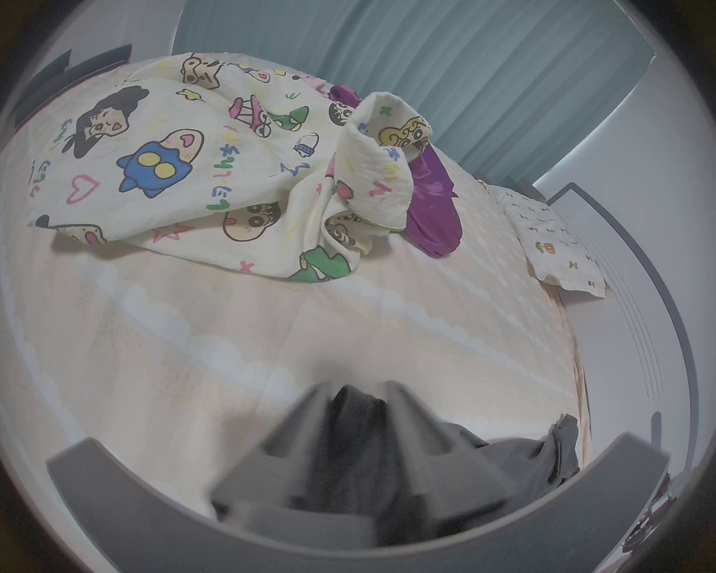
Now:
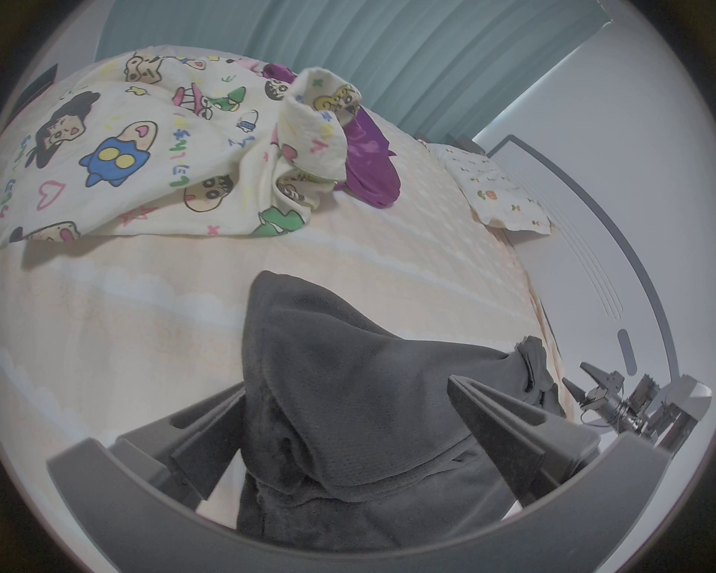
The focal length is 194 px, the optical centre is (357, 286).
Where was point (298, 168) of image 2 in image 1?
[352, 210]
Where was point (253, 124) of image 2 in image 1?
[311, 149]
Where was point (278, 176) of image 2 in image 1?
[329, 216]
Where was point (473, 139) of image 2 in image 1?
[534, 184]
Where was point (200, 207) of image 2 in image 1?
[238, 235]
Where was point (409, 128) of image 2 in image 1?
[470, 167]
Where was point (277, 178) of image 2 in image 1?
[327, 217]
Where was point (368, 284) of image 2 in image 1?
[409, 353]
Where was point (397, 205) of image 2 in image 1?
[454, 255]
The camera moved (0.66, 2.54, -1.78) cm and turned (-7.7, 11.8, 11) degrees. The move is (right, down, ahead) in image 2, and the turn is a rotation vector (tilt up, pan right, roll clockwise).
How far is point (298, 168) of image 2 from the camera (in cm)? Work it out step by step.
Same point in image 1: (352, 210)
Lens distortion: too large to triangulate
Depth ≈ 11.4 cm
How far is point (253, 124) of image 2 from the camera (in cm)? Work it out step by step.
Same point in image 1: (311, 149)
Lens distortion: too large to triangulate
Depth ≈ 13.4 cm
